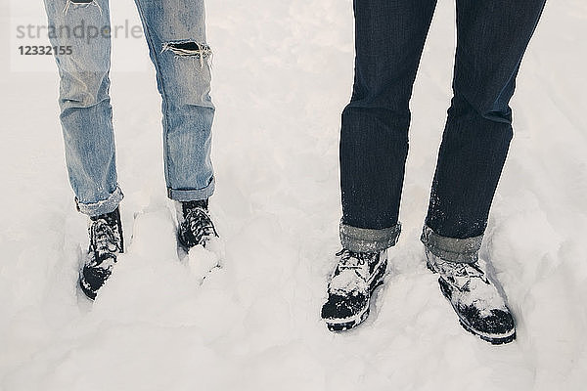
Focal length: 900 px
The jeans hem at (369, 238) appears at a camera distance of 2.29 meters.
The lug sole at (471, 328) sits 2.23 meters from the camera.
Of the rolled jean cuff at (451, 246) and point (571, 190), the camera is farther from point (571, 190).
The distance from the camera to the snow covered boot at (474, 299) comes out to 2.25 meters.
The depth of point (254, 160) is 2.91 meters.
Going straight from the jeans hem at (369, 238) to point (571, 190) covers 0.75 meters.
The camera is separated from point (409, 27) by 2.04 meters.
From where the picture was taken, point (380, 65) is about 2.07 meters away.
